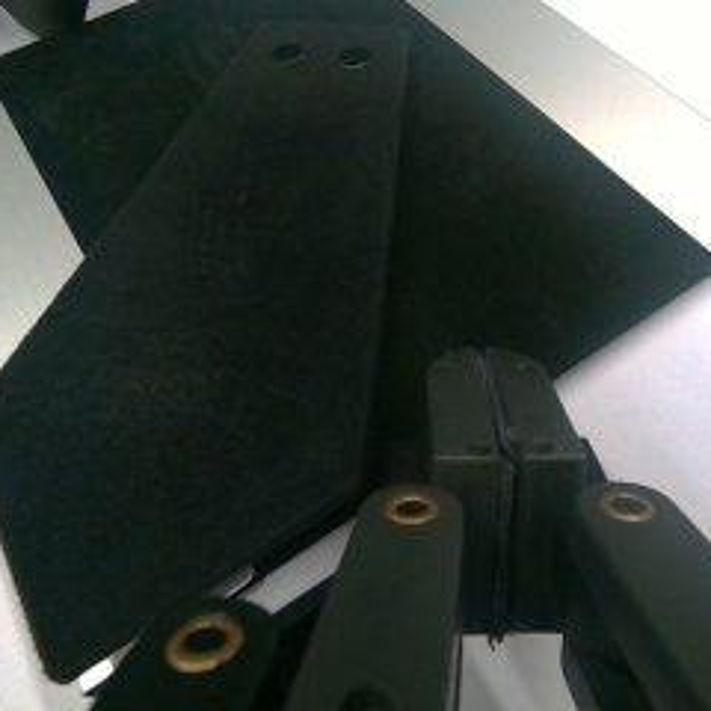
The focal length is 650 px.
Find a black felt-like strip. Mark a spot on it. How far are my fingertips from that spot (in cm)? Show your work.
Where the fingertips would meet: pixel (476, 404), depth ≈ 11.2 cm
Black felt-like strip: pixel (167, 425), depth ≈ 9.5 cm
Ahead = object depth − fingertip depth = 9.5 − 11.2 = -1.7 cm
Right of the fingertips ≈ -4.7 cm
Down from the fingertips ≈ 0.2 cm
Total distance = √(ahead² + right² + down²) = √((-1.7)² + (-4.7)² + 0.2²) = 5.0 cm
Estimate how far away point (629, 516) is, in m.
0.07
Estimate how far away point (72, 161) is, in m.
0.14
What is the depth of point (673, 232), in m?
0.12
